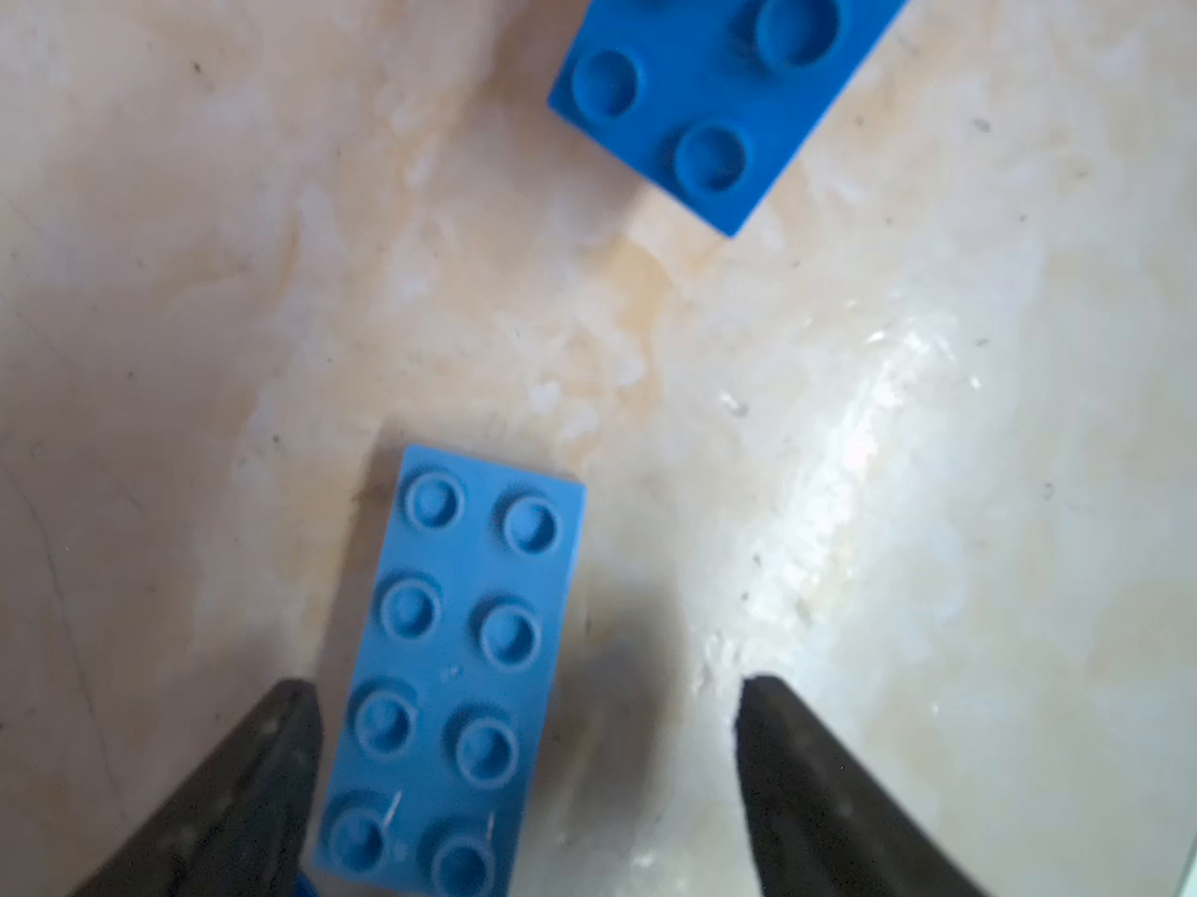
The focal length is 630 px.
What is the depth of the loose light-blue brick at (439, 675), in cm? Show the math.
Actual span ≈ 3.1 cm
Edge pixels: (357, 658), (547, 699)
Apparent span = √((547 - 357)² + (699 - 658)²) = 194 px
Distance = focal length · actual span / apparent span = 630 · 3.1 / 194 = 10.1 cm
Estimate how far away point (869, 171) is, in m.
0.129
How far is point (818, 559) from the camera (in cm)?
12.1
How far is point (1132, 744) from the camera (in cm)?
11.6
